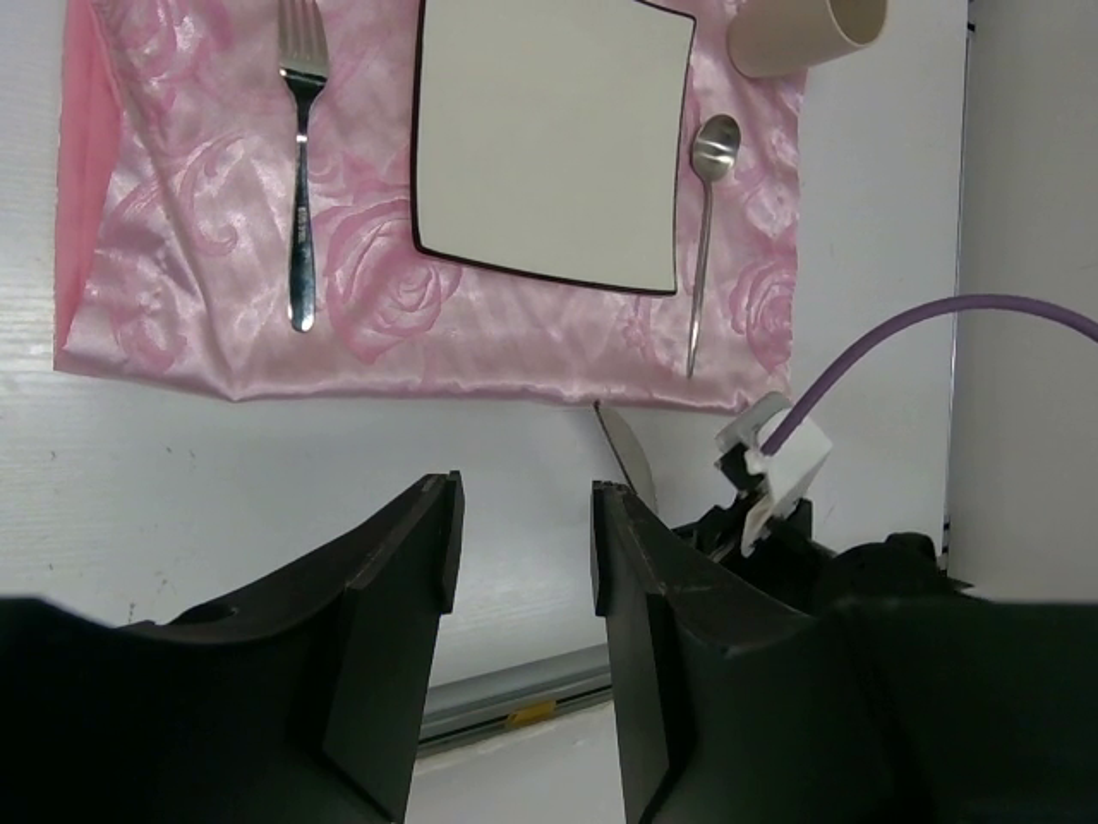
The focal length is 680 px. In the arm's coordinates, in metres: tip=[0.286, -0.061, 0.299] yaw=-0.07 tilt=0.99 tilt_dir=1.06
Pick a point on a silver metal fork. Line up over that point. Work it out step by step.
Silver metal fork: at (302, 43)
Spot straight below the gripper: (274, 433)
Offset right in the image ≈ 0.013 m
Offset up in the image ≈ 0.223 m
Image right, in the arm's axes = (cos(yaw), sin(yaw)) = (cos(-0.07), sin(-0.07)) = (0.998, -0.070)
Image up, in the arm's axes = (-sin(yaw), cos(yaw)) = (0.070, 0.998)
Move = offset right · image right + offset up · image up = 0.013 · (0.998, -0.070) + 0.223 · (0.070, 0.998) = (0.029, 0.222) m
Goal = tip + move = (0.286, -0.061) + (0.029, 0.222) = (0.315, 0.161) m
Length of the move = √(0.029² + 0.222²) = 0.224 m
Already lined up (within 0.02 m)? 0.224 ≥ 0.02, so no
